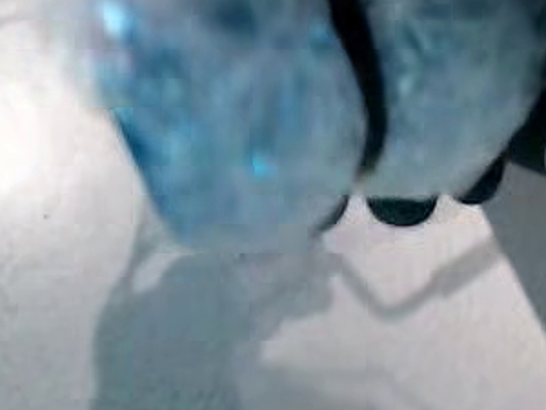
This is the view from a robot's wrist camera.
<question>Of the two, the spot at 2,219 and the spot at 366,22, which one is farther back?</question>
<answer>spot at 2,219</answer>
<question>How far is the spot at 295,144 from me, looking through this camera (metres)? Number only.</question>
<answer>0.074</answer>
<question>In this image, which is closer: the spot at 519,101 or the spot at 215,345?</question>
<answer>spot at 519,101</answer>
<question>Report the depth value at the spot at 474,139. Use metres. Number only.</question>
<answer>0.083</answer>
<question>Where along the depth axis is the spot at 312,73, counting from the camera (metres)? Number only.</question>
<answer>0.073</answer>
